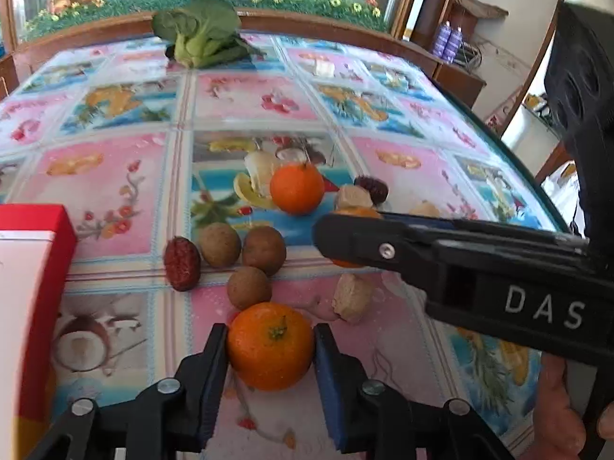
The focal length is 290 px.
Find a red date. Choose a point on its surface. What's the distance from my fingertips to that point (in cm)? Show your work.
Where the fingertips would meet: at (268, 335), depth ≈ 13.1 cm
Red date: at (181, 264), depth ≈ 13.7 cm
Ahead = object depth - fingertip depth = 13.7 - 13.1 = 0.6 cm
Right of the fingertips ≈ -4.2 cm
Down from the fingertips ≈ -3.3 cm
Total distance = √(ahead² + right² + down²) = √(0.6² + (-4.2)² + (-3.3)²) = 5.4 cm
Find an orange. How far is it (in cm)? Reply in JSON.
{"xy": [270, 346], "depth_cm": 10.2}
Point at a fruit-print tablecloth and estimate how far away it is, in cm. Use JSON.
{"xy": [120, 184], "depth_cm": 18.2}
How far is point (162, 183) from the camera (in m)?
0.187
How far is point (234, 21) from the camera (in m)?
0.290
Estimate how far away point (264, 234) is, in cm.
14.5
